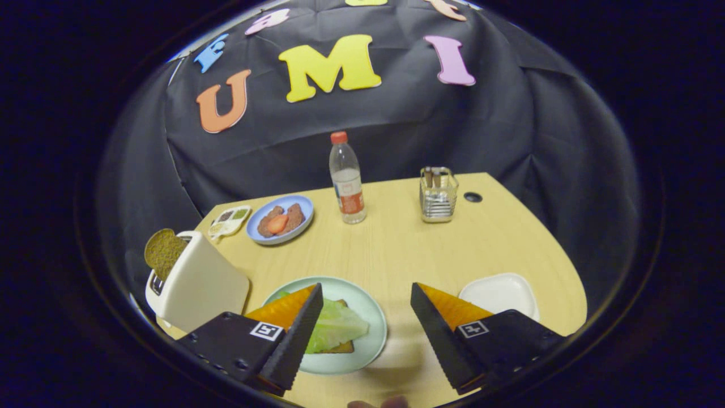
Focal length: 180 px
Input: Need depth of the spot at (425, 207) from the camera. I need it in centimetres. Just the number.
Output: 41.1
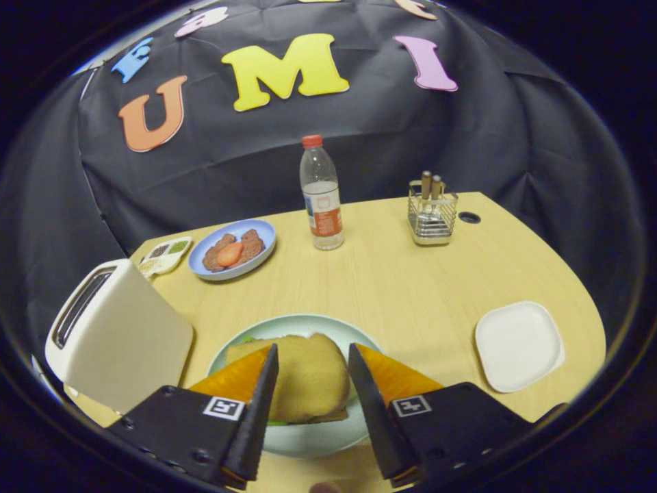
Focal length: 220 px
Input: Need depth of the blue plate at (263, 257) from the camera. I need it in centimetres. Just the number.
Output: 40.8
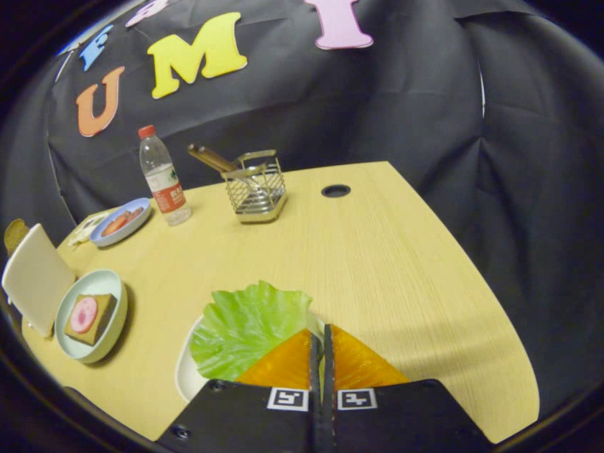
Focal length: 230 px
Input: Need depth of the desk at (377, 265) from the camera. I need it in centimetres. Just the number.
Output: 25.1
